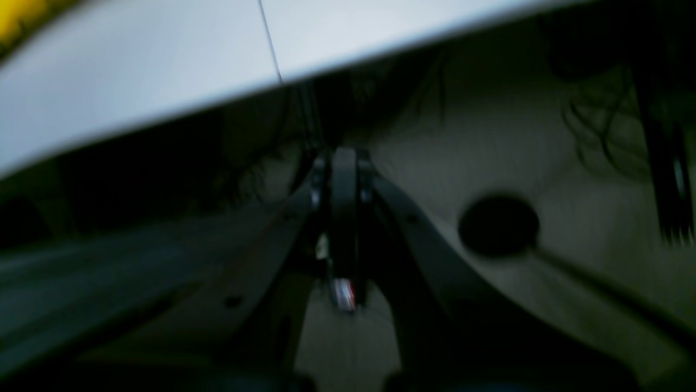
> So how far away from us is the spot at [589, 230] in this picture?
About 65.3 cm
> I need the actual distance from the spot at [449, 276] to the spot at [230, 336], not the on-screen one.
About 4.4 cm
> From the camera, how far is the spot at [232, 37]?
About 18.9 cm
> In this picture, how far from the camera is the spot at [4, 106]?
About 21.2 cm
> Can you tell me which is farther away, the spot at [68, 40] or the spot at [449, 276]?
The spot at [68, 40]
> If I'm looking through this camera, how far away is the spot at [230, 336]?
About 5.0 cm
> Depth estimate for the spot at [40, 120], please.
About 21.4 cm
